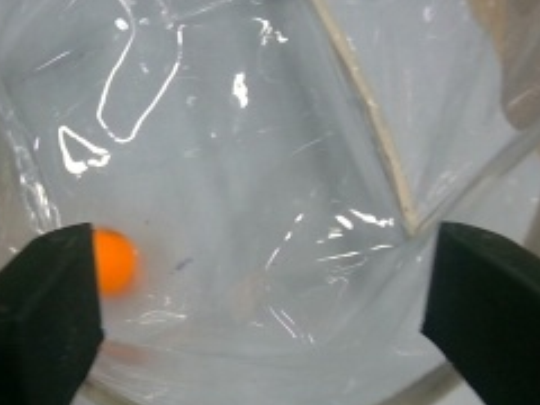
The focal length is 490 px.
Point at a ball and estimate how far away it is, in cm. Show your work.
Position in the image: (115, 262)
Endpoints: (117, 232), (117, 295)
Size in pixels = 295 - 232 = 63 px
True size ≈ 3.8 cm
Depth = focal length * true size / size in pixels = 490 * 3.8 / 63 = 29.6 cm
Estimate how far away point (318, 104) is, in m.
0.329
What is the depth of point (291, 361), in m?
0.302
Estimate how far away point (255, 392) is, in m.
0.299
